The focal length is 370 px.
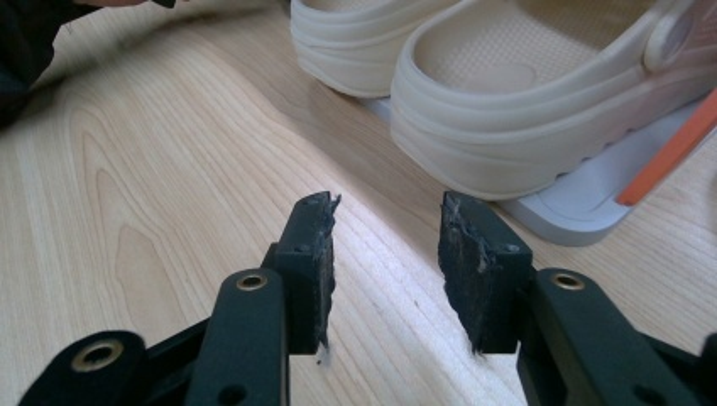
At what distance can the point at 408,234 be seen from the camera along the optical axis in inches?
7.05

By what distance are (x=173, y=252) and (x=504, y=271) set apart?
0.569 ft

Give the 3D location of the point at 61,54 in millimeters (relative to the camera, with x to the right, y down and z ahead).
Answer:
(-279, -139, 344)

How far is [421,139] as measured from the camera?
15.5 centimetres

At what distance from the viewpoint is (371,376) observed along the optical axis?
5.66 inches

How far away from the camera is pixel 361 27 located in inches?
7.29

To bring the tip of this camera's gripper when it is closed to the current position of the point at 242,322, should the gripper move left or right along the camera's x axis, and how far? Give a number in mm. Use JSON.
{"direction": "left", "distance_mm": 28}

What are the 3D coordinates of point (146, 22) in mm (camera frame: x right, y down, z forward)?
(-208, -177, 359)

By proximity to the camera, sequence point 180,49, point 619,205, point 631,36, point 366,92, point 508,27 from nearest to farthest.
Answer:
1. point 631,36
2. point 619,205
3. point 508,27
4. point 366,92
5. point 180,49

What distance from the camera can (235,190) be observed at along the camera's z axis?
21.2 centimetres

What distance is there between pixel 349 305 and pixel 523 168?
0.094 metres

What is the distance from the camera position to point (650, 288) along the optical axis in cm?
14.8

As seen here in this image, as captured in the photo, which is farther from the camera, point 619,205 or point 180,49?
point 180,49

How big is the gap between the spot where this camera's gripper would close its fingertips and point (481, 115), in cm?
5.8

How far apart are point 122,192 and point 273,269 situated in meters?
0.198

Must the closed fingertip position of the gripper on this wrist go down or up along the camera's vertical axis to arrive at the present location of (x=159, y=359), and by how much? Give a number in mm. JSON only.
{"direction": "down", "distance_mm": 20}

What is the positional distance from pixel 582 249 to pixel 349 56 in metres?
0.147

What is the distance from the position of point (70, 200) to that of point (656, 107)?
0.327m

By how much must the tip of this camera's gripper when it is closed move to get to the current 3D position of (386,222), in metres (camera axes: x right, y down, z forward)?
(0.006, 0.003, 0.072)

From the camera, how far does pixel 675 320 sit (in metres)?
0.140

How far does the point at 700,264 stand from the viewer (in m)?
0.151

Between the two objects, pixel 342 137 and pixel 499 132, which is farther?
pixel 342 137

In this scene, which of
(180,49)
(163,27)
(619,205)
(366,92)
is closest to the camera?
(619,205)

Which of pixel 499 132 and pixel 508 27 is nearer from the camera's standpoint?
pixel 499 132

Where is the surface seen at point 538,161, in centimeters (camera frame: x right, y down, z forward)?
(7.4, -1.7, 14.9)

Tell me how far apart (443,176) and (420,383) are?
84 mm

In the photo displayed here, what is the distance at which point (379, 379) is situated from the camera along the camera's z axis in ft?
0.467
